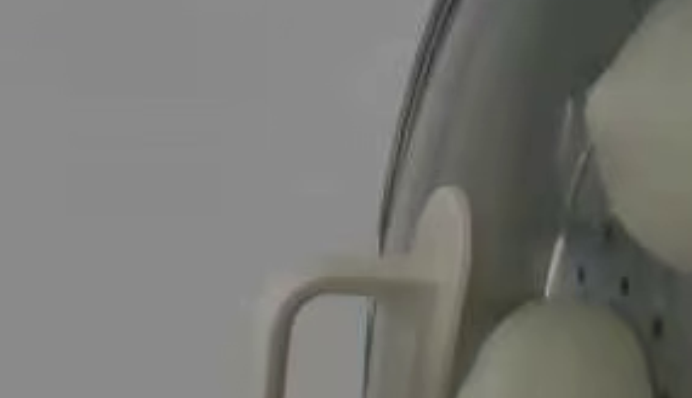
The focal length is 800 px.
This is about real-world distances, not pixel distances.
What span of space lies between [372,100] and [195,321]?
0.173 m

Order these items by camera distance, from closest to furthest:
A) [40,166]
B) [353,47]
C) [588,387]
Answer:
[588,387]
[40,166]
[353,47]

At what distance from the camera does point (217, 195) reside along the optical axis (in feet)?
1.588

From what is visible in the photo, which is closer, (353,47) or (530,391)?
(530,391)

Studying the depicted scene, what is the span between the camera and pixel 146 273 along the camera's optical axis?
47.6cm

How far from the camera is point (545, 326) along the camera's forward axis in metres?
0.259

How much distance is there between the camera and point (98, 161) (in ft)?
1.532

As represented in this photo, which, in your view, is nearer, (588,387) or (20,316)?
(588,387)

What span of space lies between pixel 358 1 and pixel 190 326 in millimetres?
220

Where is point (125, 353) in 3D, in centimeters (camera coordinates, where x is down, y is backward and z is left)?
(9.5, -47.4, 13.7)

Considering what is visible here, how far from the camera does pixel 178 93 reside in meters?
0.477

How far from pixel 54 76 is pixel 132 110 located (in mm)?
49

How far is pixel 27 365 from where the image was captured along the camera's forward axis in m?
0.461

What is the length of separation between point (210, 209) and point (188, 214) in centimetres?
1.4

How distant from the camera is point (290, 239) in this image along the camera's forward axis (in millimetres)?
494

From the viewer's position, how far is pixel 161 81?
0.474 meters

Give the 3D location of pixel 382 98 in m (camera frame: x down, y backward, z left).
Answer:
(-0.060, -0.504, -0.020)

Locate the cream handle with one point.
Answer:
(421,353)
